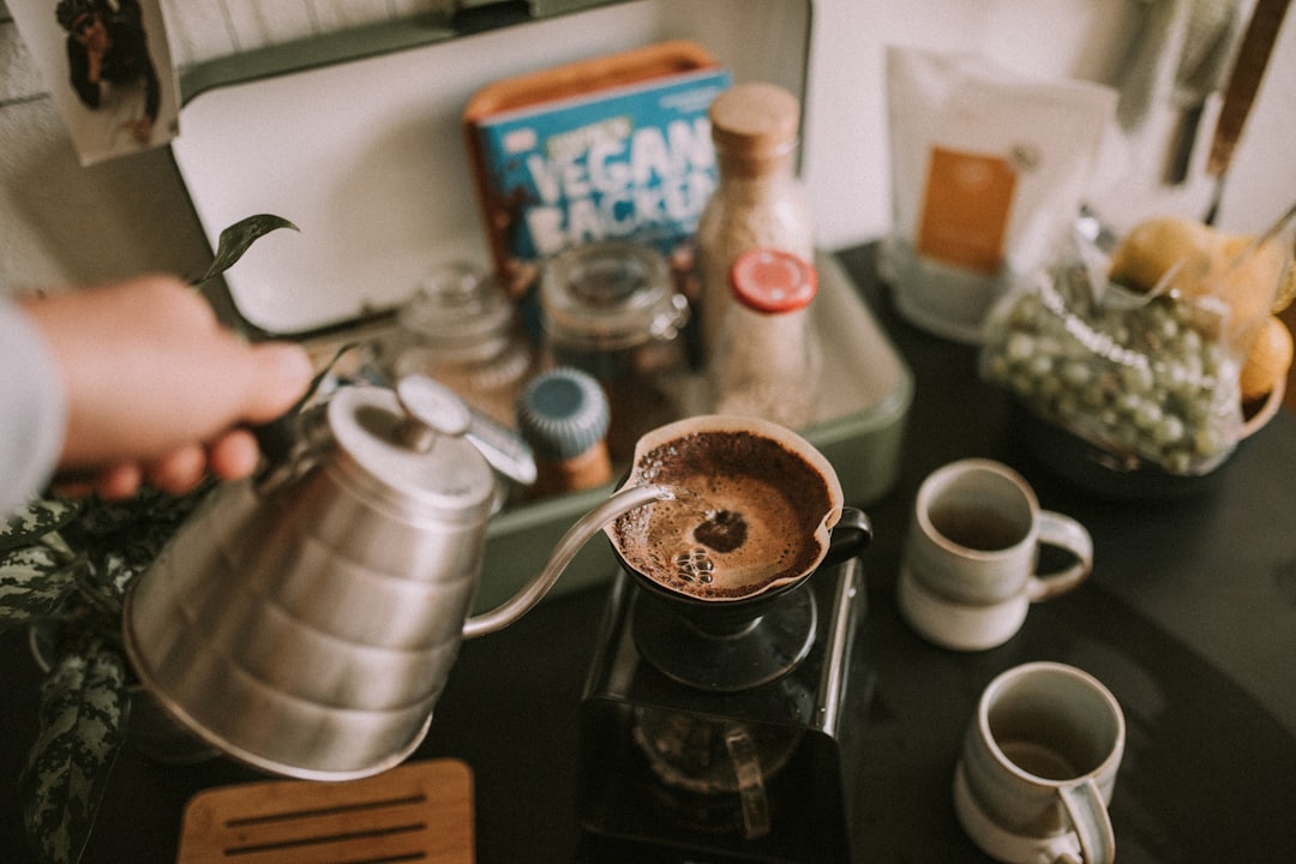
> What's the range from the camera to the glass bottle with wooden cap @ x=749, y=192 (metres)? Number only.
0.897
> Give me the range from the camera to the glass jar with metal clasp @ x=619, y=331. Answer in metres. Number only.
0.935
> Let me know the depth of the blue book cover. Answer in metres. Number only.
0.954
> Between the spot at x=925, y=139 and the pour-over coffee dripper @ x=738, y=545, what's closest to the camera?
pour-over coffee dripper @ x=738, y=545
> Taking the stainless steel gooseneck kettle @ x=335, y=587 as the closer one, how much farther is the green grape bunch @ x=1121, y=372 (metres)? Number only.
0.306
